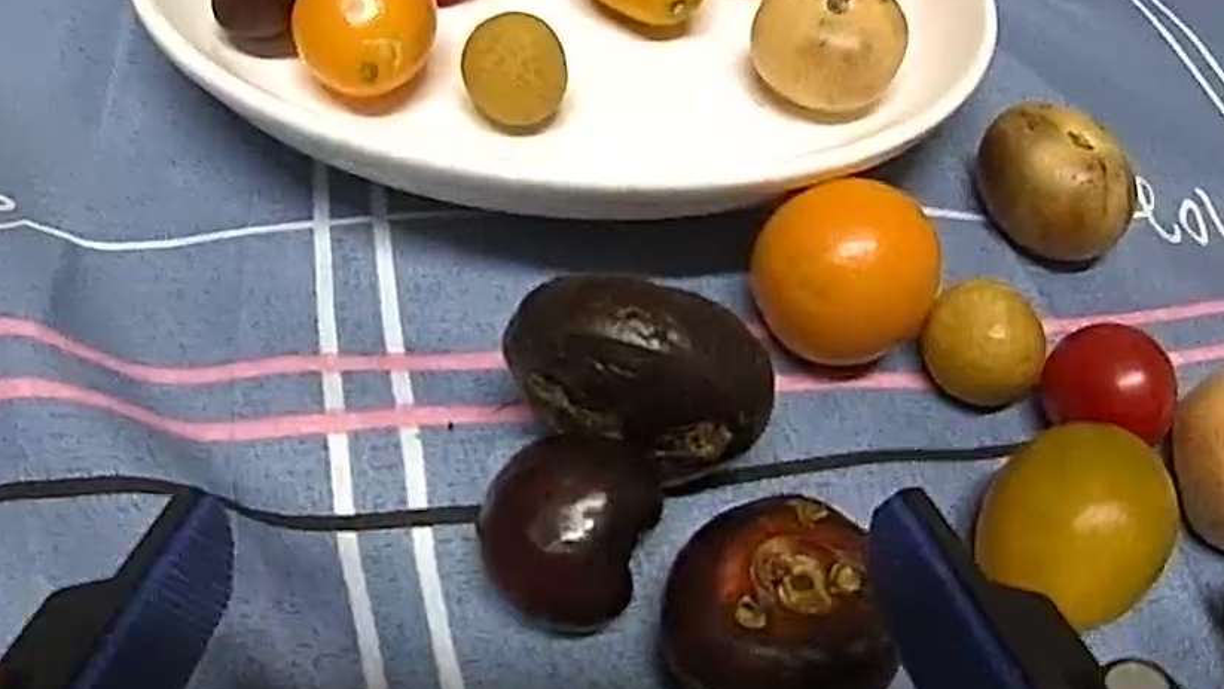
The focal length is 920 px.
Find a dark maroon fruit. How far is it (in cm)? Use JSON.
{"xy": [565, 509], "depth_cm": 13.9}
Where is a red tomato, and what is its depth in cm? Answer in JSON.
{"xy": [1111, 374], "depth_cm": 16.2}
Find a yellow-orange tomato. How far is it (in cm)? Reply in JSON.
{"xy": [368, 12], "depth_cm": 20.4}
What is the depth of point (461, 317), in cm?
18.6
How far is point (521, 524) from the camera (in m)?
0.139
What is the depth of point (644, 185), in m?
0.169
